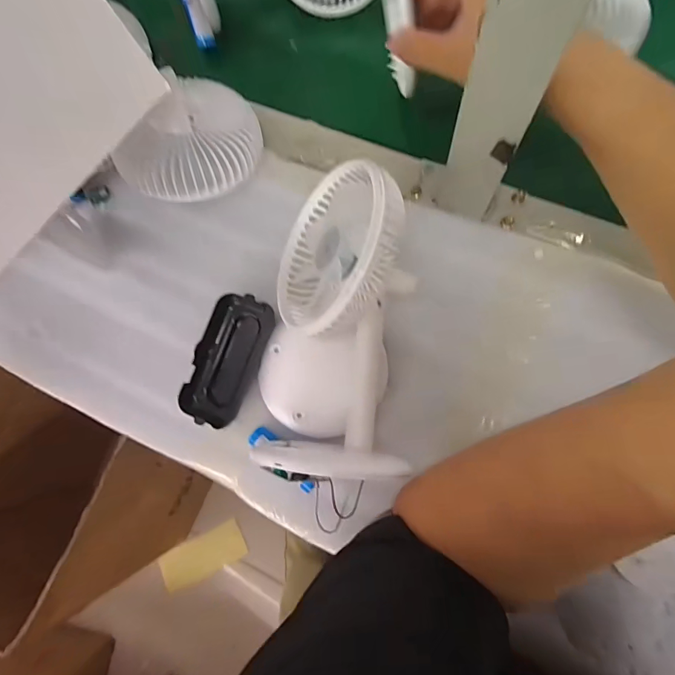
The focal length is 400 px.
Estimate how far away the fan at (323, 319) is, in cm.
28.9
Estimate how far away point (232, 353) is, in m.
0.33
